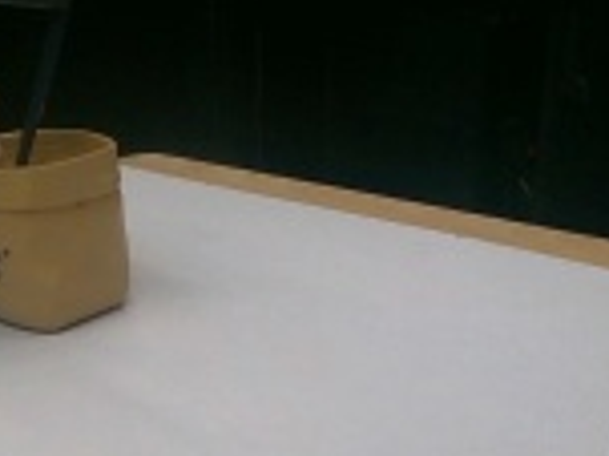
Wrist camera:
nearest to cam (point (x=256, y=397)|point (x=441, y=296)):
point (x=256, y=397)
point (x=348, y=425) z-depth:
308 millimetres
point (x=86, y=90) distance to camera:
1054 millimetres
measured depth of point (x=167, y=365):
350 millimetres
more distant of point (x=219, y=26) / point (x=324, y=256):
point (x=219, y=26)
